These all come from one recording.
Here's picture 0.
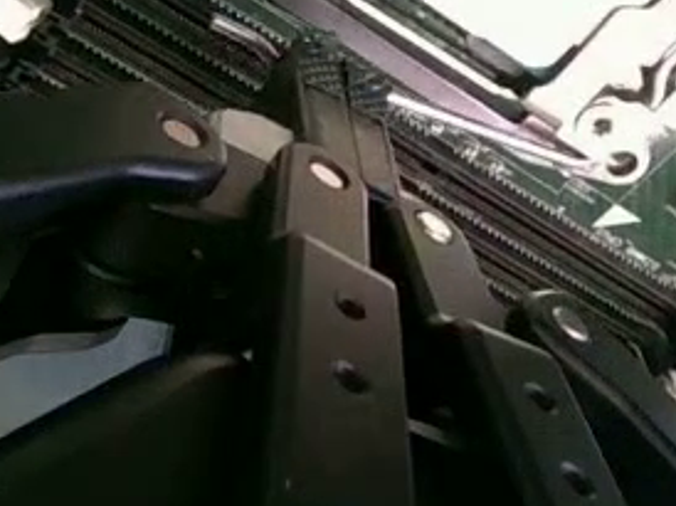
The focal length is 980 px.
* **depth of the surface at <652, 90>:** 17.0 centimeters.
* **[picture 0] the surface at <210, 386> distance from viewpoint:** 8.5 centimeters.
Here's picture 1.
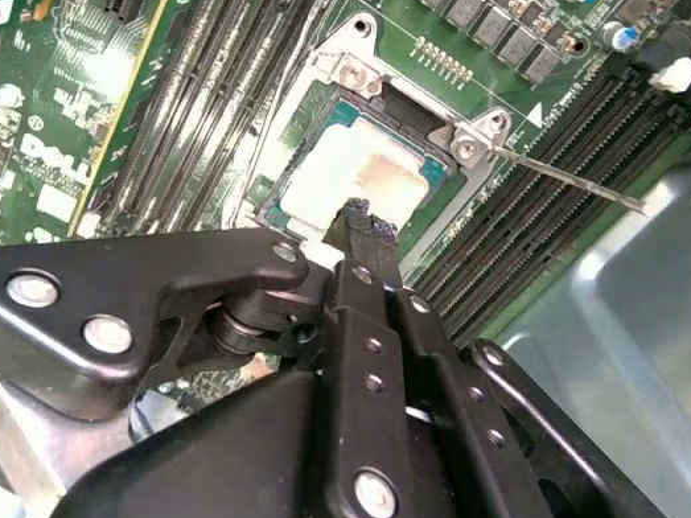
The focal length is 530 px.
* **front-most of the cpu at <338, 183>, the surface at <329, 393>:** The surface at <329, 393>.
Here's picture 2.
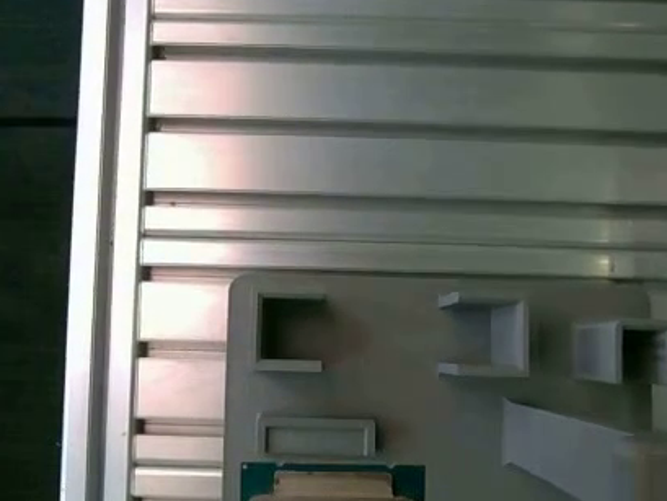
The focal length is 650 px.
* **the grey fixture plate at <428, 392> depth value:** 32.8 centimeters.
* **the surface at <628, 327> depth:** 30.4 centimeters.
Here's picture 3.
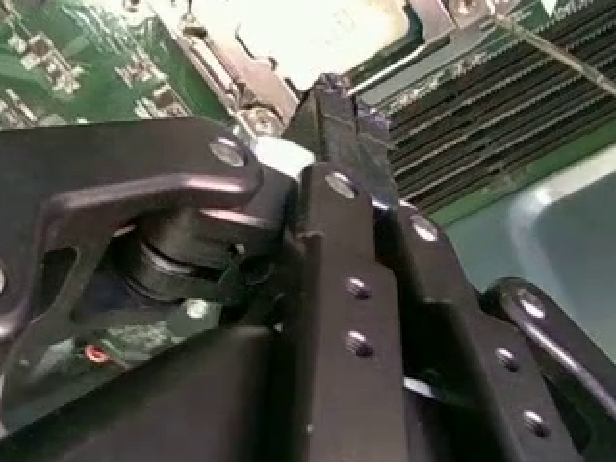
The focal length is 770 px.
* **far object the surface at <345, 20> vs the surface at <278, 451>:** The surface at <345, 20>.
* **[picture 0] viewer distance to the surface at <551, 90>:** 16.6 centimeters.
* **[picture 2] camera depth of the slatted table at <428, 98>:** 35.7 centimeters.
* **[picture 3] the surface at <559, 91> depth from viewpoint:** 23.3 centimeters.
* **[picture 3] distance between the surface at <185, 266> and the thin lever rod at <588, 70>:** 16.2 centimeters.
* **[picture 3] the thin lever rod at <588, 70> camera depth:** 22.6 centimeters.
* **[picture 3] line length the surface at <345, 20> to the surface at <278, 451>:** 16.5 centimeters.
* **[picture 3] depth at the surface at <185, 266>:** 10.9 centimeters.
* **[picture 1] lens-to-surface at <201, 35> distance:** 16.6 centimeters.
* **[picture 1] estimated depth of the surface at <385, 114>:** 17.9 centimeters.
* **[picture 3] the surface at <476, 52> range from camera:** 22.7 centimeters.
